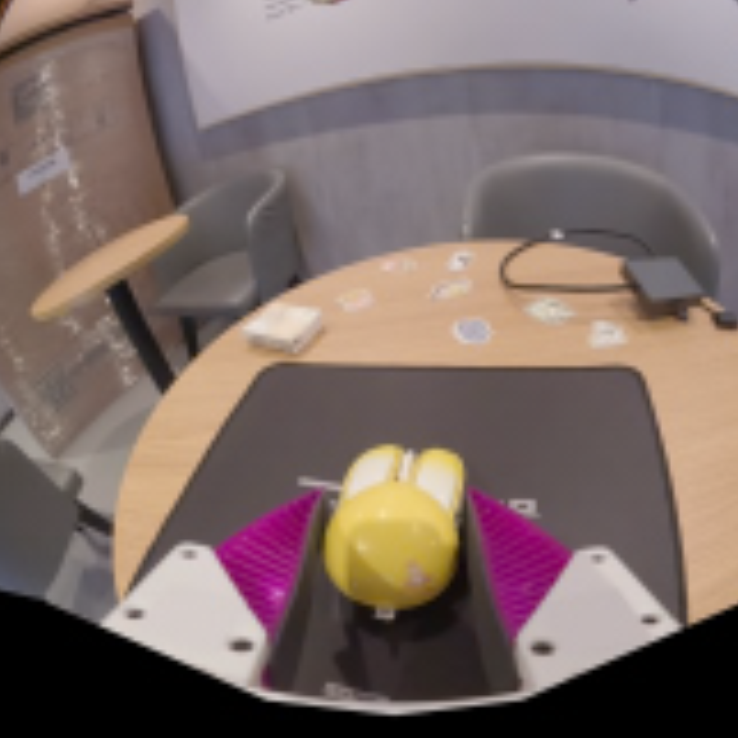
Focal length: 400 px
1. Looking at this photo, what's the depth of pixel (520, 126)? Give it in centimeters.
104.8 centimeters
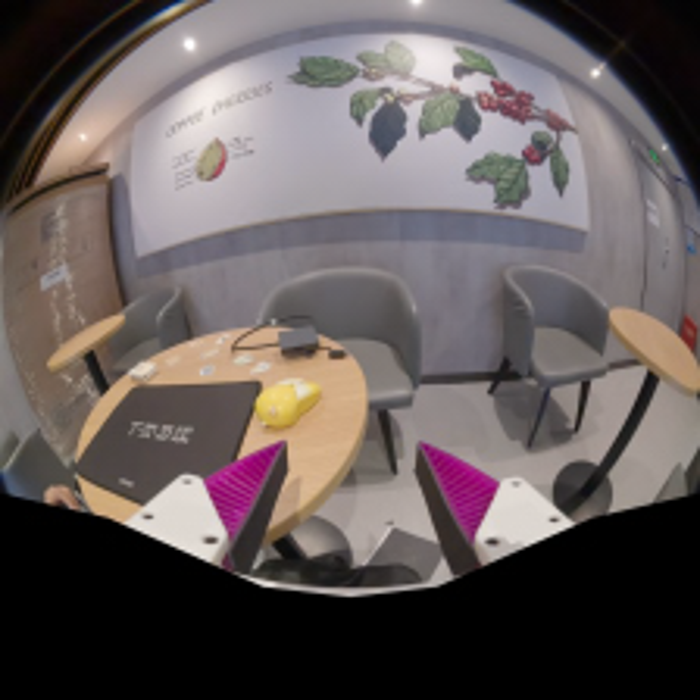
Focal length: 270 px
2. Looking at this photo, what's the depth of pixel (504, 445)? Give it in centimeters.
122.4 centimeters
